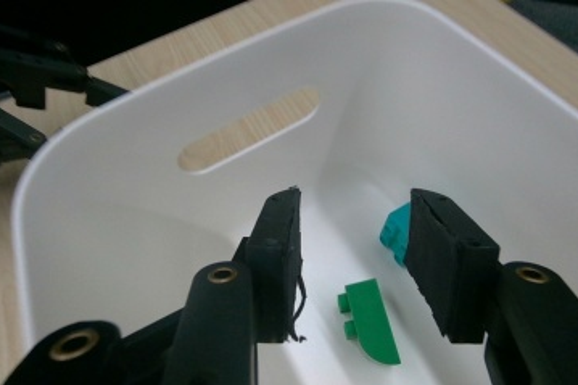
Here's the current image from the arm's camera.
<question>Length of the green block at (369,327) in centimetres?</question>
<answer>4.6</answer>
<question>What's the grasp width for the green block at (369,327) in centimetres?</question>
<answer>2.8</answer>
